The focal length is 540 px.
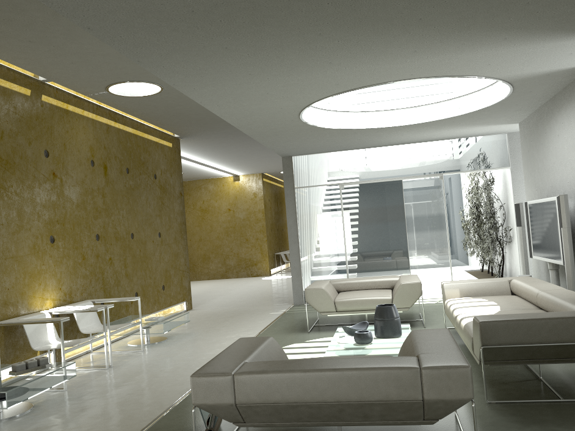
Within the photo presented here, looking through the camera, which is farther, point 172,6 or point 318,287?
point 318,287

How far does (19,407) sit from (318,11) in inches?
157

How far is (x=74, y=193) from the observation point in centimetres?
678

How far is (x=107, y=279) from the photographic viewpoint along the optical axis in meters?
7.40

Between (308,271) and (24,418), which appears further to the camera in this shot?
(308,271)

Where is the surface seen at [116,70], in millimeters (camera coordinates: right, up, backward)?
(-1946, 1647, -6140)

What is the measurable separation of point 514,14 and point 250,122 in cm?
353

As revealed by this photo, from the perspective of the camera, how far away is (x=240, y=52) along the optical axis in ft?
13.5

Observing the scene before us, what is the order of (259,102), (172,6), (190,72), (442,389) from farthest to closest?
(259,102) > (190,72) > (172,6) > (442,389)

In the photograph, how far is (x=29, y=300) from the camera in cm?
578

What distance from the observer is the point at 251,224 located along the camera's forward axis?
17.3 metres

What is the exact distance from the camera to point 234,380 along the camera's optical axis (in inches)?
114

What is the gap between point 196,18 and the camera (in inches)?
135

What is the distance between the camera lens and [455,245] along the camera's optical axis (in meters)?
15.2

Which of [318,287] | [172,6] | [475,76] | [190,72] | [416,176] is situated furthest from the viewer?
[416,176]

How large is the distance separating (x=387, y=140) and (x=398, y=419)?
21.8 feet

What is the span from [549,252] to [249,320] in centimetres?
436

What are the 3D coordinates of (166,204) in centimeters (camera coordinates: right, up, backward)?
(-215, 19, -960)

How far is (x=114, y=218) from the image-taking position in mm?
7722

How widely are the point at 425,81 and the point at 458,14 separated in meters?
2.79

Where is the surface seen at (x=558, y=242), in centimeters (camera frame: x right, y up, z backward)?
(308, -31, -616)

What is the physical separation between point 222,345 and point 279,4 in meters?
4.42

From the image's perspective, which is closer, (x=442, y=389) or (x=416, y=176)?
(x=442, y=389)
